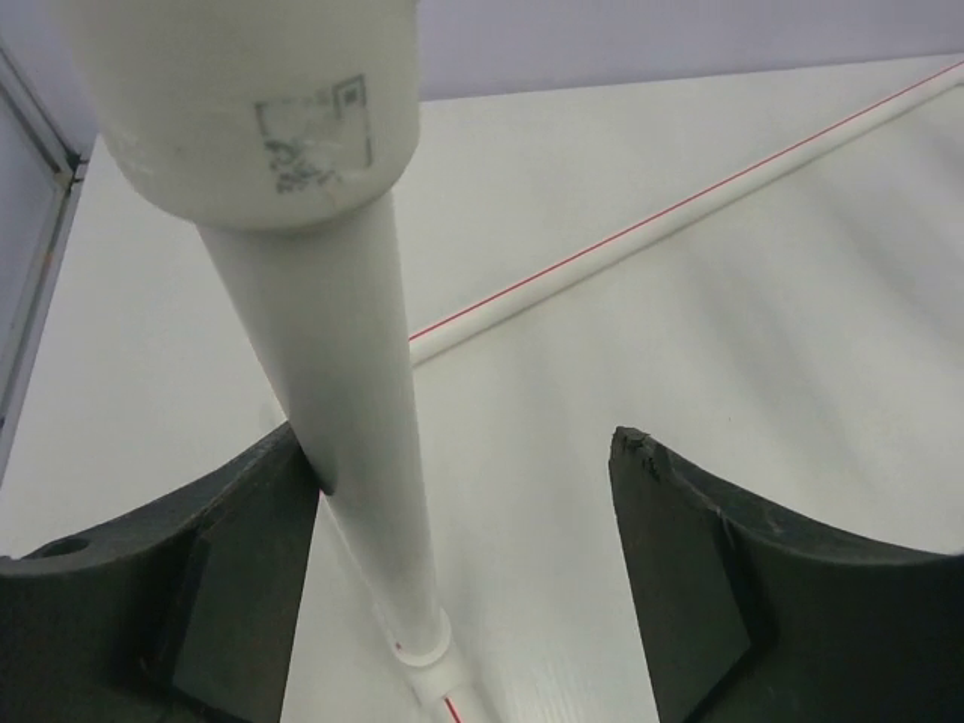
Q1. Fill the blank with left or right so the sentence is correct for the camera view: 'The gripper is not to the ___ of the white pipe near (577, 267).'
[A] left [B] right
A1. B

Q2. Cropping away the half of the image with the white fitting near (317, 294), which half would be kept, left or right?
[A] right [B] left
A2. A

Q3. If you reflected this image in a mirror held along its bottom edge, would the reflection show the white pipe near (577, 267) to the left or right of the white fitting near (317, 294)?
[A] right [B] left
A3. A

